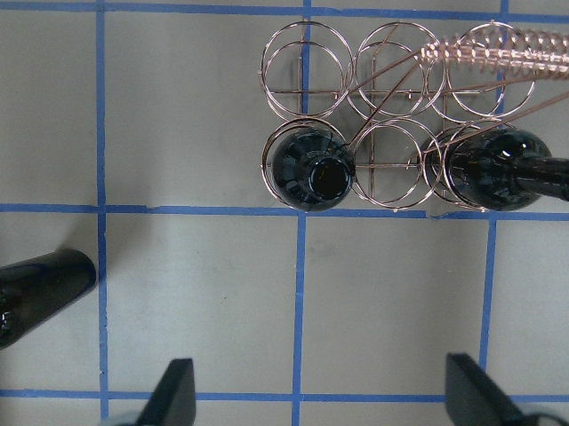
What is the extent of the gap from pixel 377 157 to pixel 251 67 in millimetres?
186

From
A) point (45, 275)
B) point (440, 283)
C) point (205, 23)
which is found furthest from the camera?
point (440, 283)

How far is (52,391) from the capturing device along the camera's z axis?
52.0 centimetres

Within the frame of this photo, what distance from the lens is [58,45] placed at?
0.482 metres

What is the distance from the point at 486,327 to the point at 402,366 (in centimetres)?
11.8

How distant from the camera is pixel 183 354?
51.9 centimetres

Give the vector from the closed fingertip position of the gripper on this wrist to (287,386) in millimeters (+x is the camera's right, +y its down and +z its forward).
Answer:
(-14, 166, 365)

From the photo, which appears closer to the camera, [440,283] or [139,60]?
[139,60]

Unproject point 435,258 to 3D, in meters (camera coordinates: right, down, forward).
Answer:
(0.182, 0.061, 0.514)

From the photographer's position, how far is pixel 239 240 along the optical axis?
0.508 metres

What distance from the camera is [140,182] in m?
0.499

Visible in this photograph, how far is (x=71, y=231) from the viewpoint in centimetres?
50.3

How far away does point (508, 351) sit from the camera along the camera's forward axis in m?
0.526

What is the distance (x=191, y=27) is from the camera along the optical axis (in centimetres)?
48.3

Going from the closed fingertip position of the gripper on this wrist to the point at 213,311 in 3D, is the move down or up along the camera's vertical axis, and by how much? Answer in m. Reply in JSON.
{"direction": "down", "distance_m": 0.067}

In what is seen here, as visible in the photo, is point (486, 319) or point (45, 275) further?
point (486, 319)

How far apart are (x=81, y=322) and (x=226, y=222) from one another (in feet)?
0.729

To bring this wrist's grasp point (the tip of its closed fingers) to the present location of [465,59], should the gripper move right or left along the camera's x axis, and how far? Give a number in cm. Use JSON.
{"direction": "right", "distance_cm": 6.9}

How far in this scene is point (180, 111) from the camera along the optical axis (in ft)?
1.615

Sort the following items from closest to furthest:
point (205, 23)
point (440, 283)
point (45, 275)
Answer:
point (45, 275), point (205, 23), point (440, 283)

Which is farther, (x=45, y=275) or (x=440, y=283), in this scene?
(x=440, y=283)

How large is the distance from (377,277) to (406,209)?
0.301 feet

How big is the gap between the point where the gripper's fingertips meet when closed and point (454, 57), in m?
0.147

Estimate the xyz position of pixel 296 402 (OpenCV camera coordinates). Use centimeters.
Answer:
(0.8, 24.7, 52.7)

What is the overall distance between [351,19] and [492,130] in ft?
0.747

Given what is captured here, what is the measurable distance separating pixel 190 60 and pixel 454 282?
1.388 feet

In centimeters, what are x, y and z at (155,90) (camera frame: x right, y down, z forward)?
(-16.0, -14.2, 48.9)
